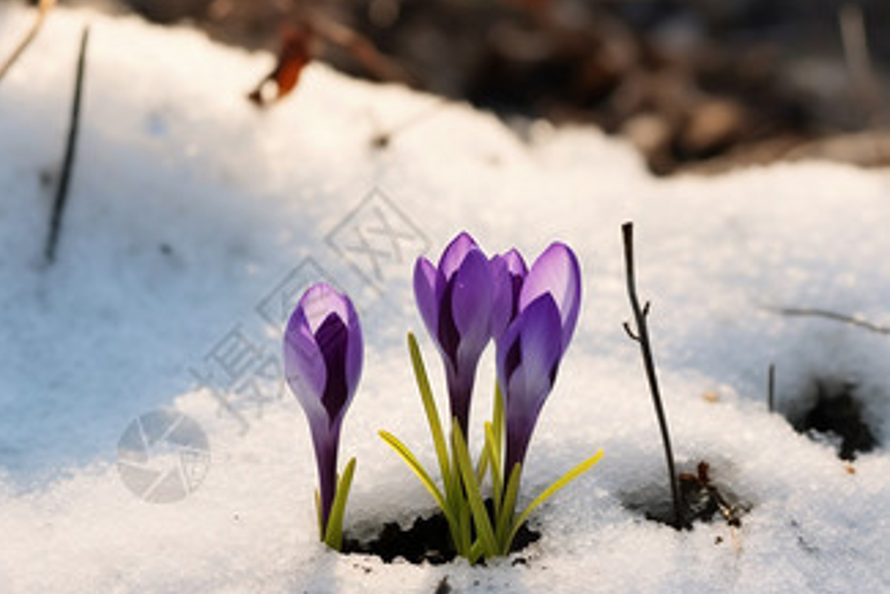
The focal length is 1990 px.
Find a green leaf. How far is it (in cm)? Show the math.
Pixel: (475, 502)
Edges: (455, 420), (486, 554)
Size in pixels = sqrt((486 - 455)^2 + (554 - 420)^2) = 138 px
Real size: about 4.2 cm
Depth = focal length * real size / size in pixels = 1990 * 4.2 / 138 = 60.6 cm
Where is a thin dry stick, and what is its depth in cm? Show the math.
Pixel: (650, 373)
Edges: (623, 225), (683, 529)
Size in pixels = sqrt((683 - 623)^2 + (529 - 225)^2) = 310 px
Real size: about 9.6 cm
Depth = focal length * real size / size in pixels = 1990 * 9.6 / 310 = 61.6 cm
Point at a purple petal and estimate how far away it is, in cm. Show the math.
Pixel: (529, 370)
Edges: (507, 472), (543, 294)
Size in pixels = sqrt((543 - 507)^2 + (472 - 294)^2) = 182 px
Real size: about 5.4 cm
Depth = focal length * real size / size in pixels = 1990 * 5.4 / 182 = 59.0 cm
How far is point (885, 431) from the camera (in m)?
0.695
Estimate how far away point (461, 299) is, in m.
0.593
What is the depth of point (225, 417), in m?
0.699
